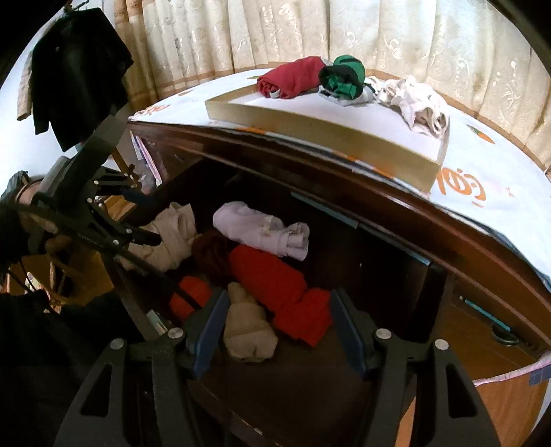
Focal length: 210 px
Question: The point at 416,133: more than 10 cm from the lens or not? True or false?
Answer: True.

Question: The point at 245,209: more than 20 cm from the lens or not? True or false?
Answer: True.

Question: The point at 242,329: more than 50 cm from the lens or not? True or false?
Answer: False.

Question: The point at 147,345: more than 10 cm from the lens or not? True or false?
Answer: False.

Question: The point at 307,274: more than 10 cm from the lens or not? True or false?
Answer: True.

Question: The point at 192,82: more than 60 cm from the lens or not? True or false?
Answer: True.

